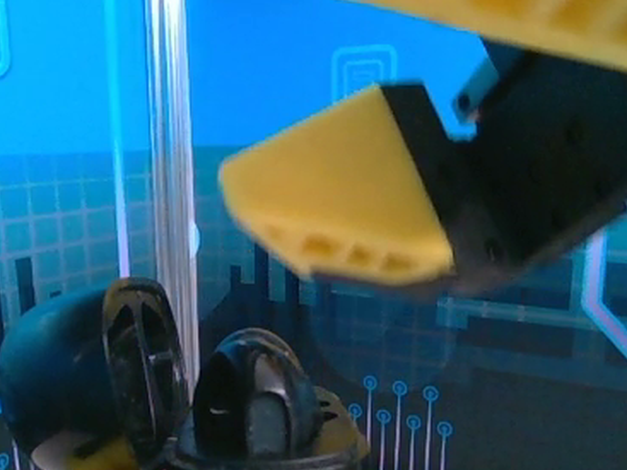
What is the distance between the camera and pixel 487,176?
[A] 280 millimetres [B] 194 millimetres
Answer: B
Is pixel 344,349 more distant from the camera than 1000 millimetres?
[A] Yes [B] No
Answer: B
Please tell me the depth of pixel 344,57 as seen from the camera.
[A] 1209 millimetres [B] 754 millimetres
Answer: B
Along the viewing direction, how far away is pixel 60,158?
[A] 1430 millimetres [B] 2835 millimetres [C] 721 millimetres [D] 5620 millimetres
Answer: C
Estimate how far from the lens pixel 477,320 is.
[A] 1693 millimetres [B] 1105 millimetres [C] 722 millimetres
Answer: C
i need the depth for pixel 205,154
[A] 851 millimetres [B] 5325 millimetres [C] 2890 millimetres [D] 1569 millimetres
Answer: A
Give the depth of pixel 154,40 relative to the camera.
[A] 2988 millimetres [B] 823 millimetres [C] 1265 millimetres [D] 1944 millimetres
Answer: B
